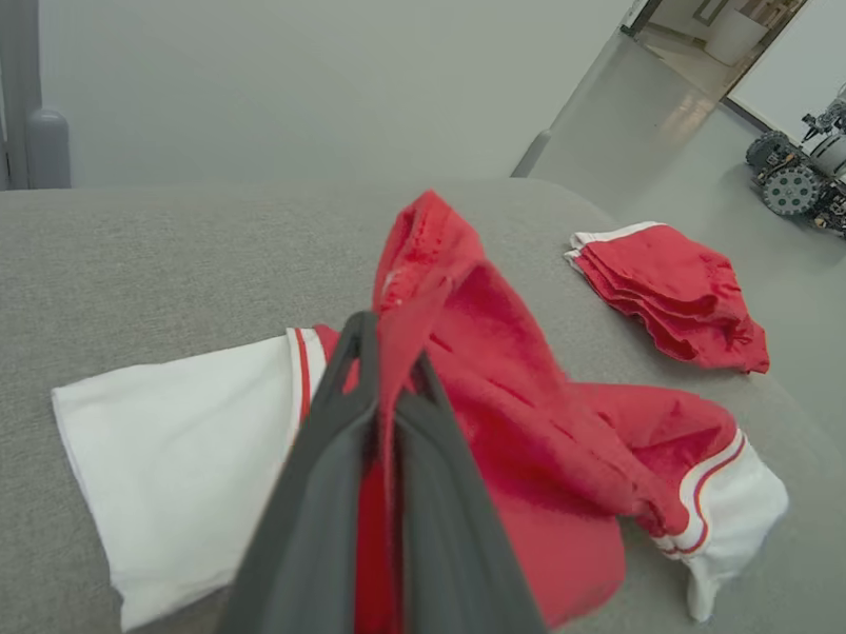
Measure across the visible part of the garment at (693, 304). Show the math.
True size: about 18.3 cm
Opposite edges: (613, 232), (767, 370)
Size in pixels = sqrt((767 - 613)^2 + (370 - 232)^2) = 207 px
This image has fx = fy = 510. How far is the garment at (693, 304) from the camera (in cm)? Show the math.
Depth = focal length * true size / size in pixels = 510 * 18.3 / 207 = 45.1 cm
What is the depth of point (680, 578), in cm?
29.2
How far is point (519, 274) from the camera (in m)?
0.435
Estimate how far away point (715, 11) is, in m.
3.664
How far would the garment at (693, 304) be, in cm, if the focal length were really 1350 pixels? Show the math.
Depth = focal length * true size / size in pixels = 1350 * 18.3 / 207 = 119.3 cm
